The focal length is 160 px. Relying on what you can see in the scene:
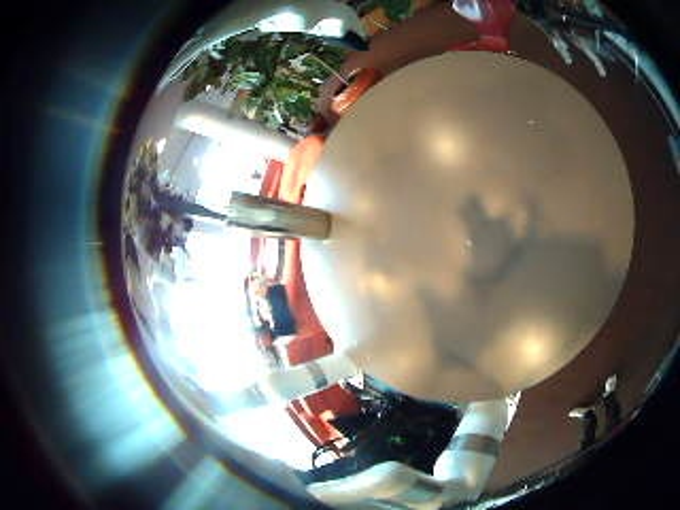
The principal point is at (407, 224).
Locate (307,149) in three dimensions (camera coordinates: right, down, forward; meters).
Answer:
(-1.262, -0.933, 1.659)

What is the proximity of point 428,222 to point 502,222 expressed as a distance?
4.72 inches

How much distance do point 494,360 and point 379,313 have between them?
0.230 metres

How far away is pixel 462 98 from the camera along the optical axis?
0.872ft

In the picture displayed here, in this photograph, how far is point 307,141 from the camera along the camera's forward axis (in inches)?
68.54

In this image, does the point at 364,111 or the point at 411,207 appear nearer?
the point at 411,207

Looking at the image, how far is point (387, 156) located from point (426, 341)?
387mm

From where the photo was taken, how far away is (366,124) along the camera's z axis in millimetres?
421

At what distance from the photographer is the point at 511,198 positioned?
0.674 ft

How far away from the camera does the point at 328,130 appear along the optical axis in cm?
227.9

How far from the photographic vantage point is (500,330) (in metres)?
0.184

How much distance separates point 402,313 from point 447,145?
32.3cm

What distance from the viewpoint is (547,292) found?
0.160m

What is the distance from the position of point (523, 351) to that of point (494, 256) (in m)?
0.157

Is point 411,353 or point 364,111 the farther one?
point 364,111

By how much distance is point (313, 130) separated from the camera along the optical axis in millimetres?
2252

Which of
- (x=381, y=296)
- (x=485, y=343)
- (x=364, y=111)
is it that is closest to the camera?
(x=485, y=343)

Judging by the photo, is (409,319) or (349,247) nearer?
(409,319)

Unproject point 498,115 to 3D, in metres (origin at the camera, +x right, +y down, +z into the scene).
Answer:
(0.160, -0.193, 0.223)

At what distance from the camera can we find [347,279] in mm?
367

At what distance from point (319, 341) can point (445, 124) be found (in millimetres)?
1809

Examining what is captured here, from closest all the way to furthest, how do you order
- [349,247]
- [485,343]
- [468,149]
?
1. [485,343]
2. [468,149]
3. [349,247]

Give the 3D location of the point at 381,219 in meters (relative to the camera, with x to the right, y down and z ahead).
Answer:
(-0.057, -0.010, 0.332)
